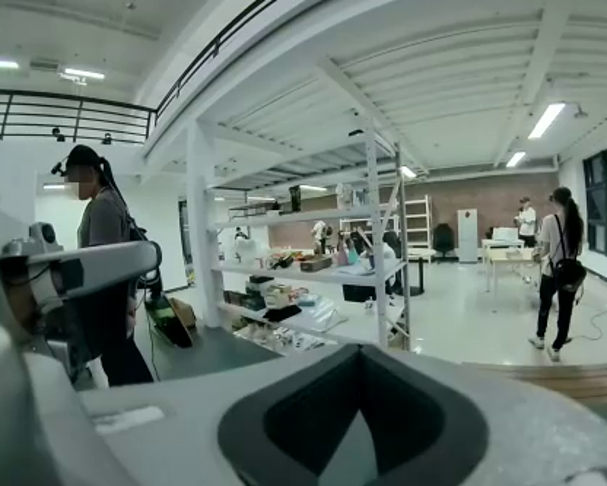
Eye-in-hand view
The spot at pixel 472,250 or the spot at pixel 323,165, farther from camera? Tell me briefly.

Probably the spot at pixel 472,250.

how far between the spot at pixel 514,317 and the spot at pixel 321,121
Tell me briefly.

I get 3.93 metres.

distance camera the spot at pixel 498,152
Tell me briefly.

3.38 metres or so.

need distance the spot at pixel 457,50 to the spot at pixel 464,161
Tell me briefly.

4.27 metres

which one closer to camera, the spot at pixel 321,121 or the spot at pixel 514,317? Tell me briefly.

The spot at pixel 514,317, by the look of it.

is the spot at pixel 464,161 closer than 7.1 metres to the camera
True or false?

true

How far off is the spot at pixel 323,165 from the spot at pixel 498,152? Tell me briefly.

Best guess: 4.48 metres.

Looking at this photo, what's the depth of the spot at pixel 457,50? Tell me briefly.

Roughly 1.29 metres.

